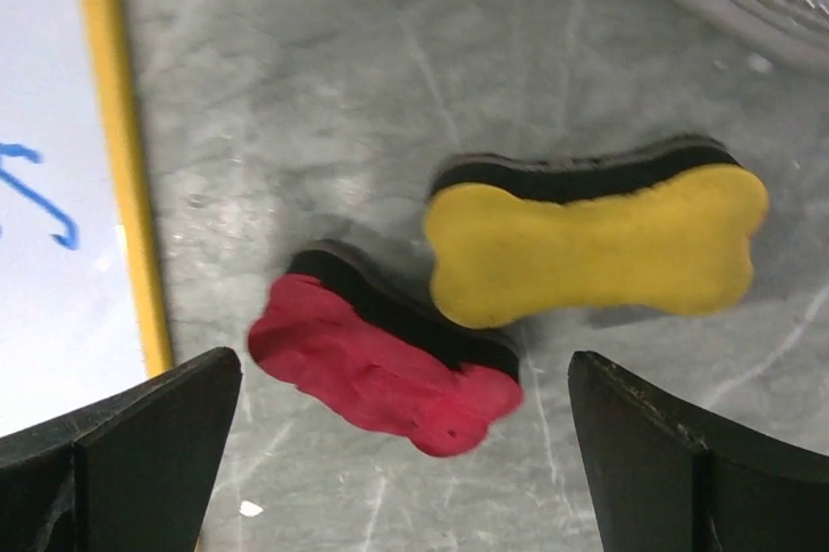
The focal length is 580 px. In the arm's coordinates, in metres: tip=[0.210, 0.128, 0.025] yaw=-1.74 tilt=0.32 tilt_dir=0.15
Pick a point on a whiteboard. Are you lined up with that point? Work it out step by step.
Whiteboard: at (0, 339)
Where the gripper would land: (404, 363)
Offset right in the image ≈ -0.128 m
Offset up in the image ≈ -0.011 m (as if seen from straight overhead; perspective puts the point's pixel above the landing spot)
Image right, in the arm's axes = (cos(yaw), sin(yaw)) = (cos(-1.74), sin(-1.74)) = (-0.168, -0.986)
Image up, in the arm's axes = (-sin(yaw), cos(yaw)) = (0.986, -0.168)
Move = offset right × image right + offset up × image up = -0.128 × (-0.168, -0.986) + (-0.011) × (0.986, -0.168) = (0.011, 0.128) m
Target = tip + move = (0.210, 0.128) + (0.011, 0.128) = (0.221, 0.256) m
Distance to move = √(0.011² + 0.128²) = 0.128 m
Lined up (within 0.02 m)? 0.128 ≥ 0.02, so no
